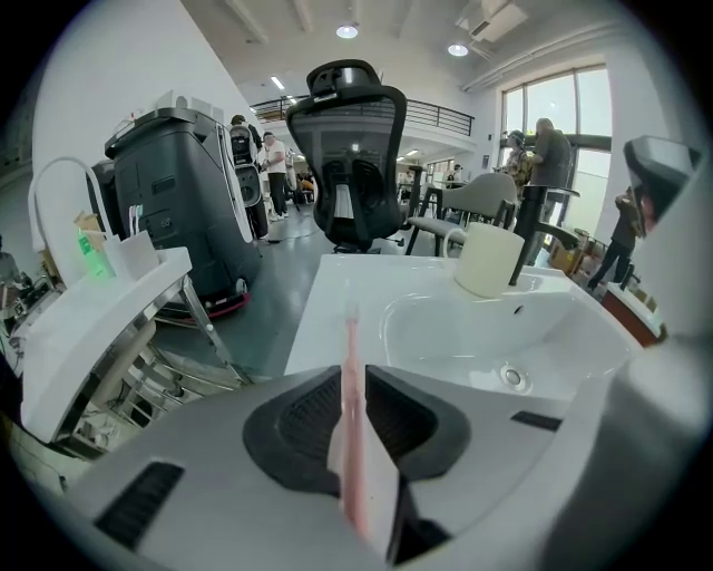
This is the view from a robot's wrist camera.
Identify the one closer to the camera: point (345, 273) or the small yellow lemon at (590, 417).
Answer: not in the image
Range to point (221, 368)? Roughly is fine.
Answer: 22 in
At which pixel can you see a white sink counter, and how far away, in inches?
Answer: (324, 306), 8 in
Where in the image do you see a cream cup, and how far from the camera (in inches)?
Answer: (490, 260), 8 in
